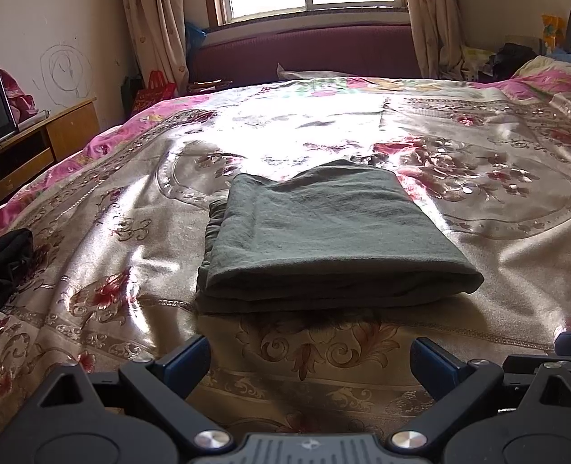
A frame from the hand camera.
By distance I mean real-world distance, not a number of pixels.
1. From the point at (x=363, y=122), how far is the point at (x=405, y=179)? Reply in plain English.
From the point at (x=363, y=122) to the point at (x=405, y=179) it is 30.6 centimeters.
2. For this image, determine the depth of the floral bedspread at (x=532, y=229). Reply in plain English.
Looking through the camera, the floral bedspread at (x=532, y=229) is about 30.0 centimeters away.
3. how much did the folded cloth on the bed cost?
i can't tell its price from a photo.
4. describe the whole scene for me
a folded grey-green piece of fabric lies on a bed with a shiny floral cover, with black gripper parts along the bottom of the view. behind the bed are a dark reddish headboard, curtains and a bright window. a wooden piece of furniture stands on the left, near a wall with scribbles on it.
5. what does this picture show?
a gripper's view of a folded grey-green cloth on a bed with a shiny floral cover, in a sunlit bedroom.
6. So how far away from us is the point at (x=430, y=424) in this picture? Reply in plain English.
The depth of the point at (x=430, y=424) is 5.7 centimeters.
